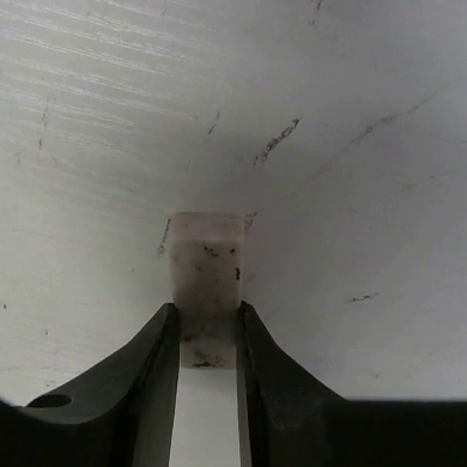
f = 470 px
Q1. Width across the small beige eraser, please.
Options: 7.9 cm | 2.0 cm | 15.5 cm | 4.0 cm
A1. 2.0 cm

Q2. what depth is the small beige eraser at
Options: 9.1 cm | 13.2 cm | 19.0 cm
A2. 13.2 cm

